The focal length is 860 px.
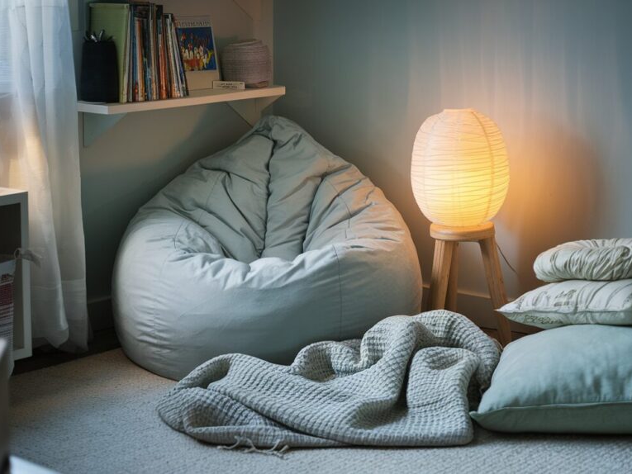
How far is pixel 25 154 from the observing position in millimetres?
2553

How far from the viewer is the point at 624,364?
2119 millimetres

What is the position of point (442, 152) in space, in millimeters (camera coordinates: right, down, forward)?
(405, -271, 2730)

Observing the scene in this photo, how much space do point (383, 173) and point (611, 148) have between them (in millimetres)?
909

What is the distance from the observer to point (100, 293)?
10.2ft

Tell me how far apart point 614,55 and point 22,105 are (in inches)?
72.9

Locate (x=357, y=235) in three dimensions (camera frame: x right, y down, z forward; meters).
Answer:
(0.14, 0.00, 2.80)

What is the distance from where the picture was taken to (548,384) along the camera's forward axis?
211 cm

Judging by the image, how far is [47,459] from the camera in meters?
2.09

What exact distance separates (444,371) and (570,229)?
2.95ft

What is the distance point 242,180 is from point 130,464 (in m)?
1.31

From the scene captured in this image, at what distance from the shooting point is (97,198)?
9.85 feet

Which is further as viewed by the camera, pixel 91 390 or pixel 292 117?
pixel 292 117

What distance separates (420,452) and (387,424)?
133 millimetres

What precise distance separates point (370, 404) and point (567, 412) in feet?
1.60

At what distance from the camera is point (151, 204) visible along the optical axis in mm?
3009

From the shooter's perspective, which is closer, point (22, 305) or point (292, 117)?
point (22, 305)

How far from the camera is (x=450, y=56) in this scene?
3101 millimetres

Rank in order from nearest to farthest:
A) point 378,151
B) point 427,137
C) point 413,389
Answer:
point 413,389 → point 427,137 → point 378,151

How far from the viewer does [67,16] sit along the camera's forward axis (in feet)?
8.47

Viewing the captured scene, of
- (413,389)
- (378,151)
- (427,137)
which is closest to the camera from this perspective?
(413,389)

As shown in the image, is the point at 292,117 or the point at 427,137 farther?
the point at 292,117

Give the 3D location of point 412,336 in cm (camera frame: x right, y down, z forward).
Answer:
(27, 28, 238)
